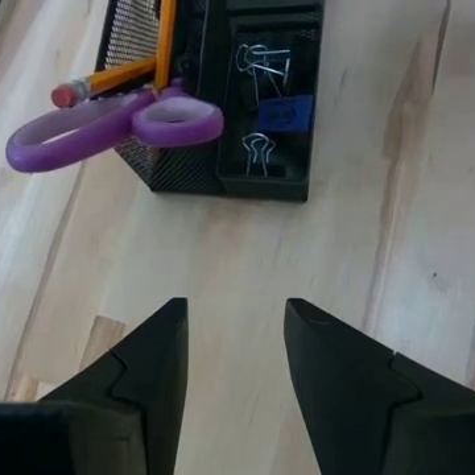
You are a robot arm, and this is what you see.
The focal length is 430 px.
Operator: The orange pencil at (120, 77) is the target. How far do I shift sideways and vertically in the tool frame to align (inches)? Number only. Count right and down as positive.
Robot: [-2.0, -2.3]
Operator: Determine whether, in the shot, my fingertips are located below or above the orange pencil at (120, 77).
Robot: below
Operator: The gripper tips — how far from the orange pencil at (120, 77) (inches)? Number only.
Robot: 6.1
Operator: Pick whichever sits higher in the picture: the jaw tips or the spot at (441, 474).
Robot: the jaw tips
